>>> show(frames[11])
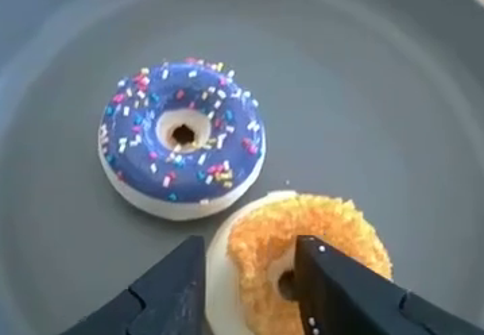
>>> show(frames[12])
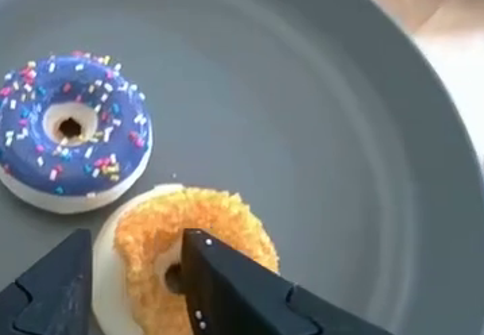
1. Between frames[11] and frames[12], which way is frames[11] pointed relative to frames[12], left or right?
Left.
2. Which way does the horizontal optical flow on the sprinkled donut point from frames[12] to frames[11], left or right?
Right.
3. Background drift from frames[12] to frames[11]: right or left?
Right.
